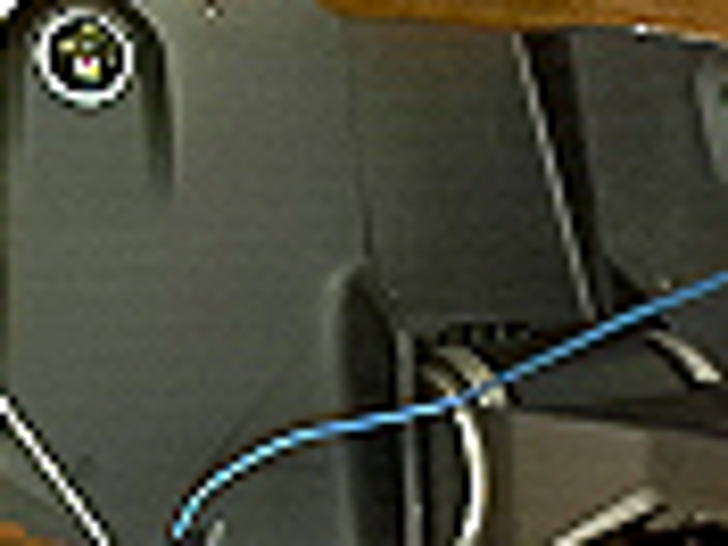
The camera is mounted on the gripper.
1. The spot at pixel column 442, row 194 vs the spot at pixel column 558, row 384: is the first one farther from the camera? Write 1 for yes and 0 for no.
1
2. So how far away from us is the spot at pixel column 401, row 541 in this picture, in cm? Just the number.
42.5
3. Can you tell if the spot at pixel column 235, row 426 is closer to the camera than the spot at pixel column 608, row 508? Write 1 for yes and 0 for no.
0
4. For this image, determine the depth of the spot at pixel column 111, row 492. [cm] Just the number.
40.3
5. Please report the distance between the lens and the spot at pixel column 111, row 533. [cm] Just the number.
40.0
